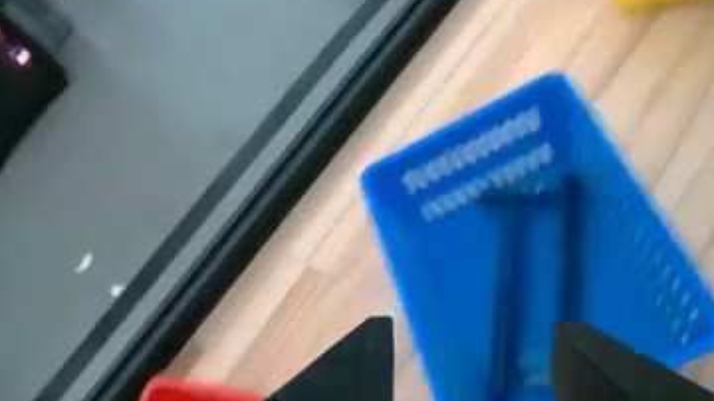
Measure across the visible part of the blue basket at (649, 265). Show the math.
True size ≈ 11.2 cm
Edge pixels: (405, 315), (650, 203)
Size in pixels = √((650 − 405)² + (315 − 203)²) = 269 px
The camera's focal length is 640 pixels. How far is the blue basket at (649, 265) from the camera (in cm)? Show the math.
Depth = focal length × true size / size in pixels = 640 × 11.2 / 269 = 26.6 cm
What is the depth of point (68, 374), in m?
1.56
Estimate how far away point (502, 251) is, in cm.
33.6
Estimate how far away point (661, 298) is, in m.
0.28
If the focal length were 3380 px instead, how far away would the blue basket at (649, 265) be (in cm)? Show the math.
Depth = focal length × true size / size in pixels = 3380 × 11.2 / 269 = 140.7 cm
